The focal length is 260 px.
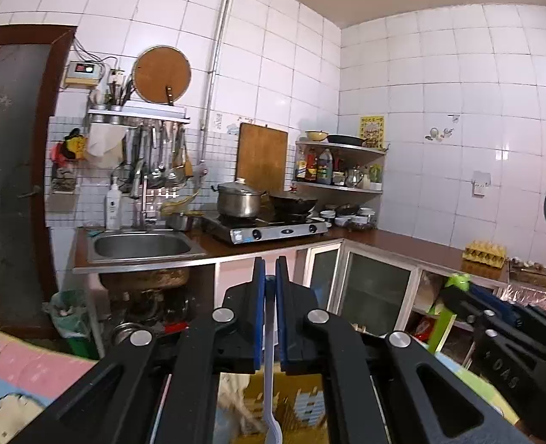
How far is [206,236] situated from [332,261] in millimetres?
822

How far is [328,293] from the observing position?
174.8 centimetres

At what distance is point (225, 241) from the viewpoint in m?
1.334

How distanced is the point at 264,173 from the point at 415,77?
1.486 m

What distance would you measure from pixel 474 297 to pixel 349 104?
8.022 ft

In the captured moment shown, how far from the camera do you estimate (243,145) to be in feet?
5.647

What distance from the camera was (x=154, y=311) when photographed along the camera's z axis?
1.280m

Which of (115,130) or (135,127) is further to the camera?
(135,127)

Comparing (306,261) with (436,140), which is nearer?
(306,261)

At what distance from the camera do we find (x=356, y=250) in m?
1.616

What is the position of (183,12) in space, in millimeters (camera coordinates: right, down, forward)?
(-574, -1326, 1214)

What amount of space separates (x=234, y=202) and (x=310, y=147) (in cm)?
99.1

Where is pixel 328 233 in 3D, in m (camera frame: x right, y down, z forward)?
(0.373, 0.083, 1.760)

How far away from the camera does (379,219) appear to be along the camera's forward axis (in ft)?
6.812

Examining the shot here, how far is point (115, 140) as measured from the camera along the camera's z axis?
1.099m

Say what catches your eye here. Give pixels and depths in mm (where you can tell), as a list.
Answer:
- pale blue spoon (272, 419)
- cloth (10, 381)
- yellow holder (291, 402): 289 mm

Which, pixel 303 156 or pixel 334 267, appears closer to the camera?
pixel 334 267

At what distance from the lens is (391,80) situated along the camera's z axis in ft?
6.040
